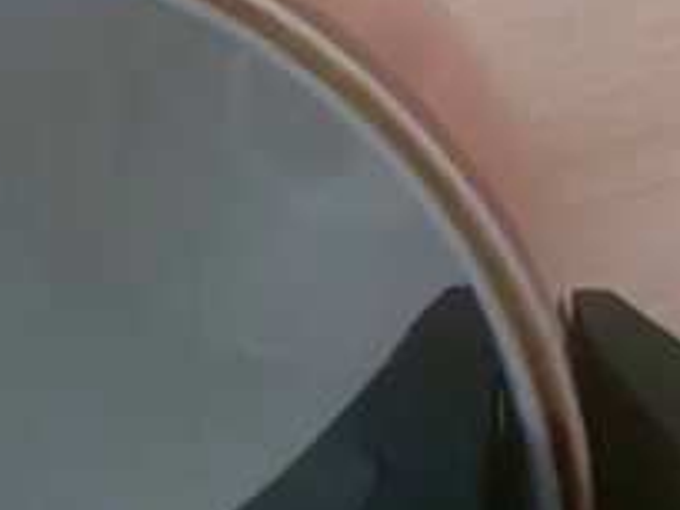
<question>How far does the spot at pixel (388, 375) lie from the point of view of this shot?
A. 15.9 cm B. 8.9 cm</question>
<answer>B</answer>
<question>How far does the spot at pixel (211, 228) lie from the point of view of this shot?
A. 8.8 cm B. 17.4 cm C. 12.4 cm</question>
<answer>C</answer>
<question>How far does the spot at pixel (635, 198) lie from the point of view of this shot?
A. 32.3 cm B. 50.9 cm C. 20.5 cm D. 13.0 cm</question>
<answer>C</answer>
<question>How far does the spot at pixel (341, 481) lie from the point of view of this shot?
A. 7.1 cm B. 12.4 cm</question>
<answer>A</answer>
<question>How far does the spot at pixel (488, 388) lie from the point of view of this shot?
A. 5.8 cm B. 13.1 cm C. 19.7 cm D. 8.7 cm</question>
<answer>D</answer>
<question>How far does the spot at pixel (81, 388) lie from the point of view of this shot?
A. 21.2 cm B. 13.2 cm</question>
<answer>B</answer>
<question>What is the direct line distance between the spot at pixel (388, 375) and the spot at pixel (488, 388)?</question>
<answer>0.8 cm</answer>
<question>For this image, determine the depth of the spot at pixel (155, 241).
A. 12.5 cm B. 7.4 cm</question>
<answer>A</answer>
